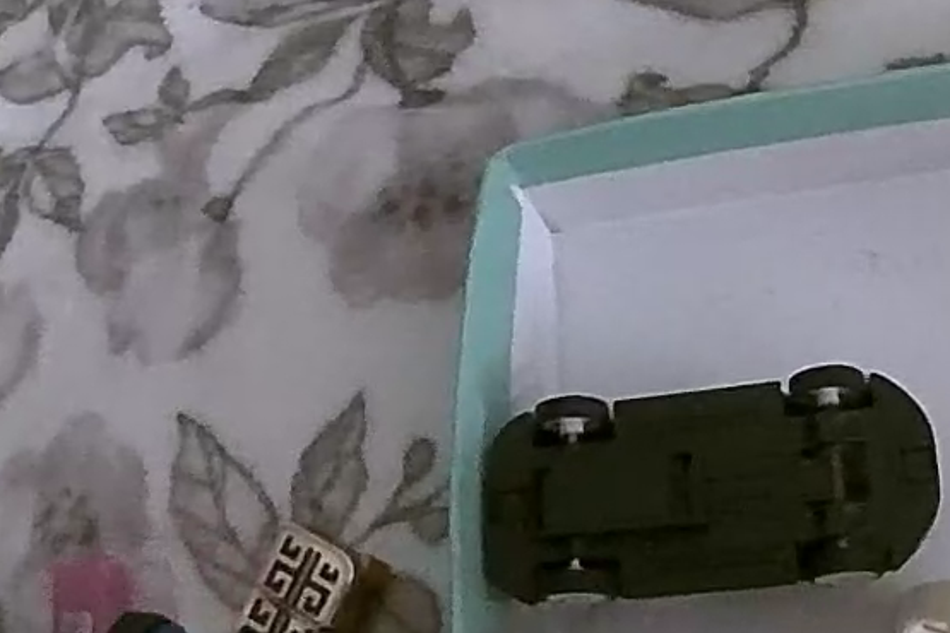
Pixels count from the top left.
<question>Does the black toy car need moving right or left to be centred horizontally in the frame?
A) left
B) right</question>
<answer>A</answer>
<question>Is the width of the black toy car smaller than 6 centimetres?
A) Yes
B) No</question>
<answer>A</answer>
